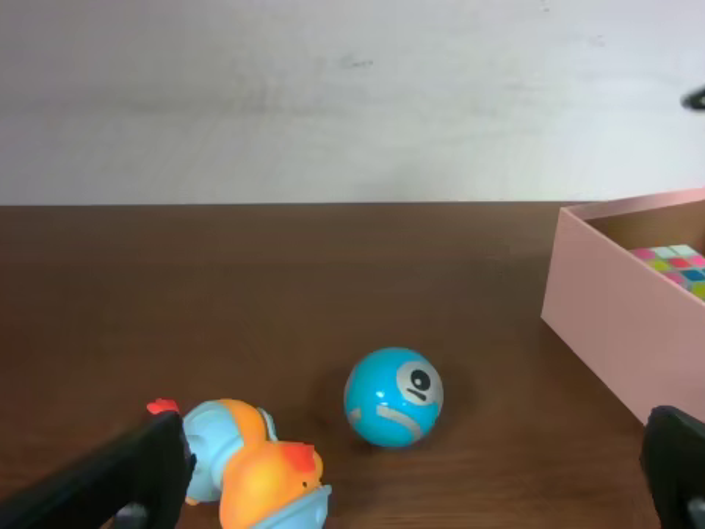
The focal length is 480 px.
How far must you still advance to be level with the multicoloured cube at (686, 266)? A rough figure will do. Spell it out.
twenty-six centimetres
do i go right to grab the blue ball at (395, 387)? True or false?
false
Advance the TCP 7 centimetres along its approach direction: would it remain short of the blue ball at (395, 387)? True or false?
true
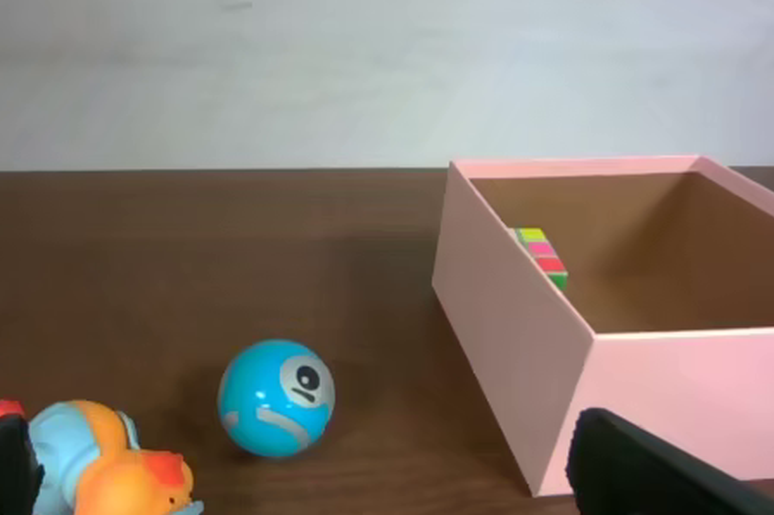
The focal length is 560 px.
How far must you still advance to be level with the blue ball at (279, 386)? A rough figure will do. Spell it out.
thirteen centimetres
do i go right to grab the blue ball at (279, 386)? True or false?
false
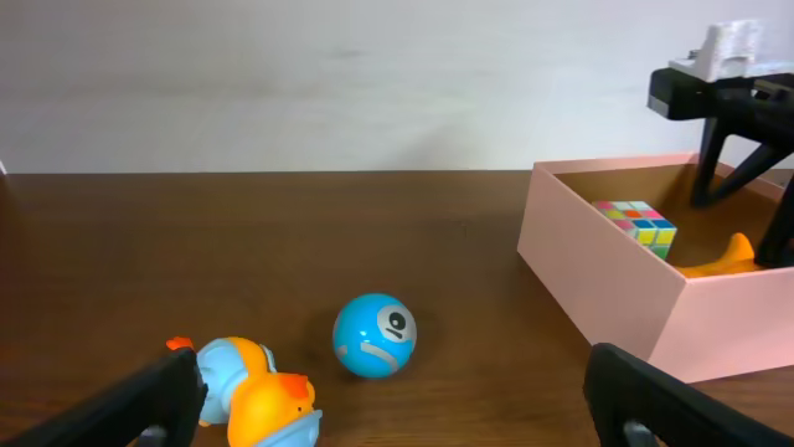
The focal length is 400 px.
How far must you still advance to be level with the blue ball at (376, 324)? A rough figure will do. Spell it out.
fourteen centimetres
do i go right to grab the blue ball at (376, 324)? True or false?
false
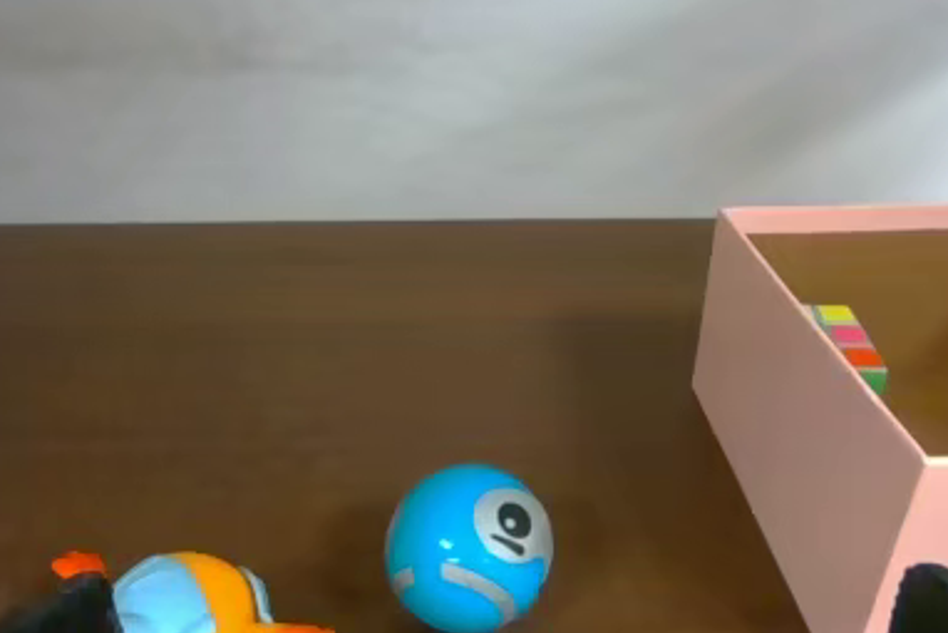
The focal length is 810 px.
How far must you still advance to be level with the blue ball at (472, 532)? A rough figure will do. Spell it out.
thirteen centimetres
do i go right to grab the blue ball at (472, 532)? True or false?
false
